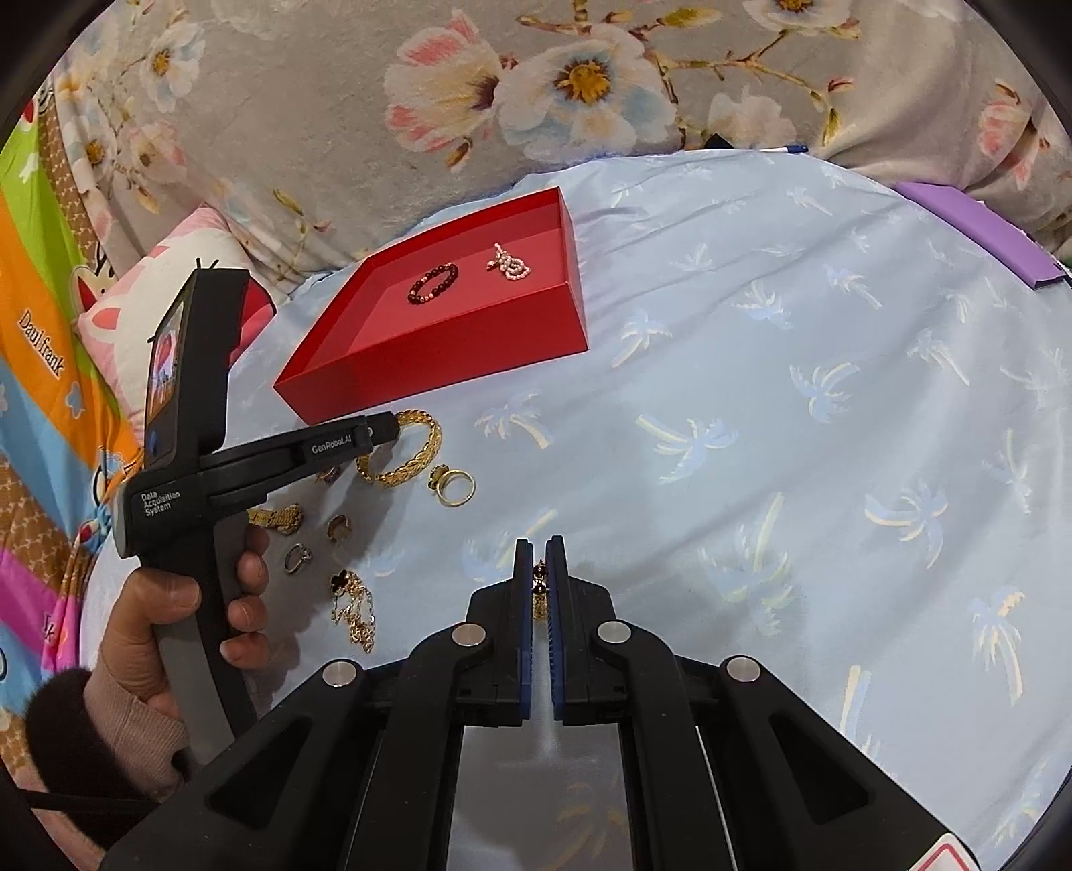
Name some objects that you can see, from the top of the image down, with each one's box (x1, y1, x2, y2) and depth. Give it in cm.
- red box: [275, 188, 588, 425]; 25.1 cm
- gold bracelet: [356, 410, 442, 488]; 23.0 cm

